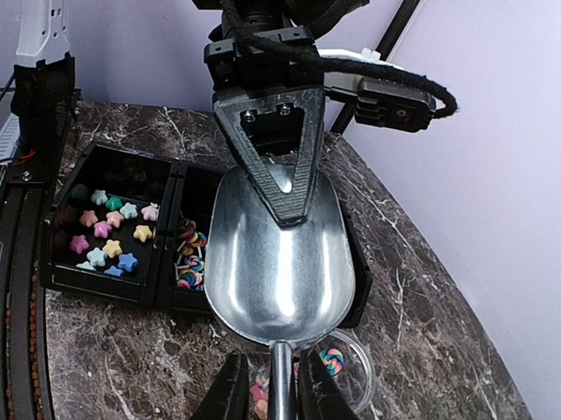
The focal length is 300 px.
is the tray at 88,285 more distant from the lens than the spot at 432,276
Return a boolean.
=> False
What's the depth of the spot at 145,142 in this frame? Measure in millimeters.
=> About 482 millimeters.
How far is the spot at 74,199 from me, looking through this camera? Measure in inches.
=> About 11.0 inches.
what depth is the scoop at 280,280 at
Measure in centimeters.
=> About 13.8 centimeters.
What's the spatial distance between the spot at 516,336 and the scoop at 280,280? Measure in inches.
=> About 24.9 inches.
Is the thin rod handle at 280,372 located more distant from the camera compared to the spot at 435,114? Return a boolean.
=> False
